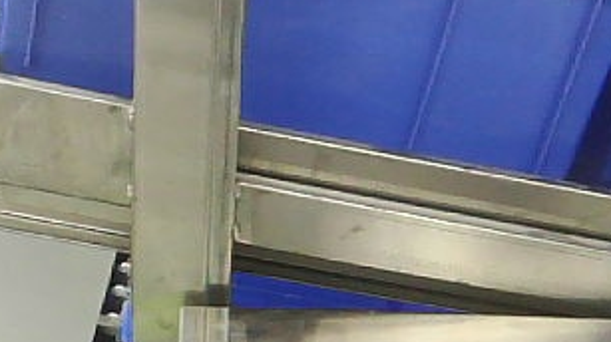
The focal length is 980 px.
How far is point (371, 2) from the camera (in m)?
0.687
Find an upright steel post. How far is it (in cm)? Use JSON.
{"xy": [188, 120], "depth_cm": 57.8}
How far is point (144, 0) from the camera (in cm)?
55.8
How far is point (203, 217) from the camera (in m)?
0.598
